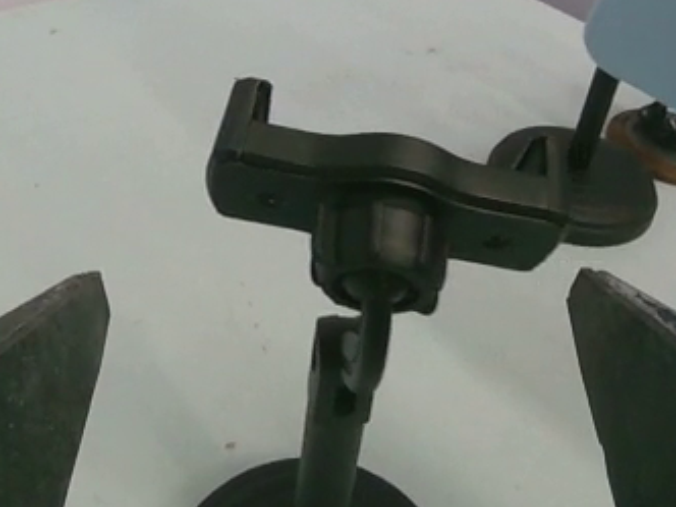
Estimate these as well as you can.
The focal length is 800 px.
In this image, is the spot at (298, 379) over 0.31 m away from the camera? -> Yep.
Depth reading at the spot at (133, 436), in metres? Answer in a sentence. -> Along the camera's viewing axis, the spot at (133, 436) is 0.359 m out.
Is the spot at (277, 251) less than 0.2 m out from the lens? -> Nope.
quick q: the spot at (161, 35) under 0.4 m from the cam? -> Nope.
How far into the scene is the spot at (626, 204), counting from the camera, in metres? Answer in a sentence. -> Seen from the camera, the spot at (626, 204) lies at a depth of 0.502 m.
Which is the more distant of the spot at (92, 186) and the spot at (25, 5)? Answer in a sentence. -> Given the spot at (92, 186) and the spot at (25, 5), the farther one from the lens is the spot at (25, 5).
